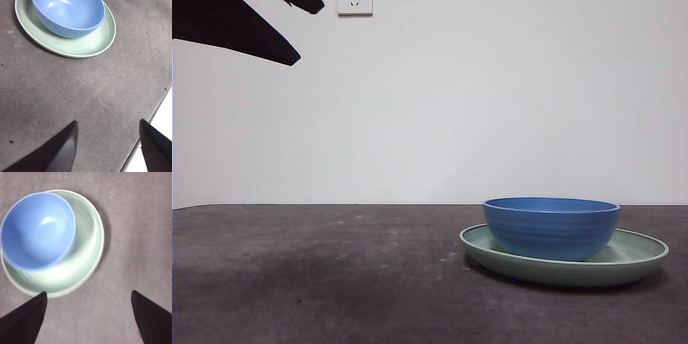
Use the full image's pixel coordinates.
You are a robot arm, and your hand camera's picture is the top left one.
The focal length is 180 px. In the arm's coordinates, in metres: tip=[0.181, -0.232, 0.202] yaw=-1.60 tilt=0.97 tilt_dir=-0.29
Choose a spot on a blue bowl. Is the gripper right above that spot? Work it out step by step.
Blue bowl: pixel (67, 8)
Spot straight below the gripper: (66, 164)
Error right in the image: about -0.040 m
Error up in the image: about 0.313 m
Image right, in the arm's axes = (cos(yaw), sin(yaw)) = (cos(-1.60), sin(-1.60)) = (-0.029, -1.000)
Image up, in the arm's axes = (-sin(yaw), cos(yaw)) = (1.000, -0.029)
Move = error right * image right + error up * image up = -0.040 * (-0.029, -1.000) + 0.313 * (1.000, -0.029) = (0.314, 0.031) m
Target = tip + move = (0.181, -0.232) + (0.314, 0.031) = (0.495, -0.201) m
Length of the move = sqrt(0.314^2 + 0.031^2) = 0.316 m
Lined up (within 0.02 m)? 0.316 >= 0.02, so no
